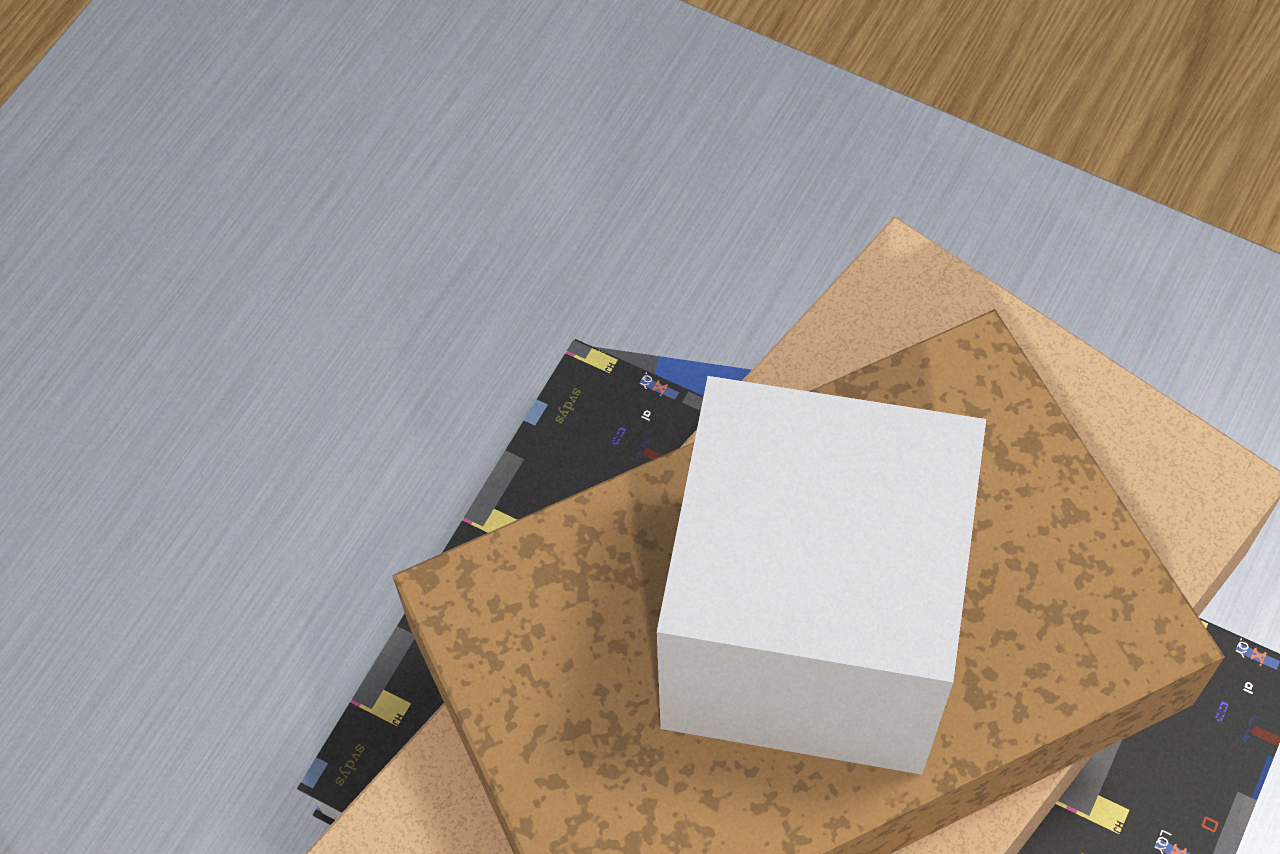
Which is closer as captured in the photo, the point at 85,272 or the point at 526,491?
the point at 526,491

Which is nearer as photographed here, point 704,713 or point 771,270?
point 704,713

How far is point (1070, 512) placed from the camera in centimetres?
41.9

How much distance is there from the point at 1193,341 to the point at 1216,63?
116.6 cm

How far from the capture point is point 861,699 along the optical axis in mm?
363

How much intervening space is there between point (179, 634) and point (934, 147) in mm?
260

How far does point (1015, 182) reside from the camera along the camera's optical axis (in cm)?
59.0

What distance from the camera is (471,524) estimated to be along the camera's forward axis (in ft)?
1.652

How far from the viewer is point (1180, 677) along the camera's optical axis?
1.319 ft

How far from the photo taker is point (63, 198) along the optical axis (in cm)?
59.5

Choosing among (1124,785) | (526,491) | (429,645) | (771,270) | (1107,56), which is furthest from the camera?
(1107,56)

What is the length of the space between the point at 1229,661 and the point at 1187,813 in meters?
0.040

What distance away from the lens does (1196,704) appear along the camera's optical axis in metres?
0.478

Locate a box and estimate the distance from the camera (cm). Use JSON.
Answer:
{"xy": [1015, 715], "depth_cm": 39.8}

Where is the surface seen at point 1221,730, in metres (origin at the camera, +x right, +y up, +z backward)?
(0.138, -0.072, -0.474)

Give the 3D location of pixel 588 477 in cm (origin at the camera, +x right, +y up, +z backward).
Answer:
(-1.3, -1.3, -50.9)

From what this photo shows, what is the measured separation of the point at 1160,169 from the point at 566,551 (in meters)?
1.284

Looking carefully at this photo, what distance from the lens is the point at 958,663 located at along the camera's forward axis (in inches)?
15.90
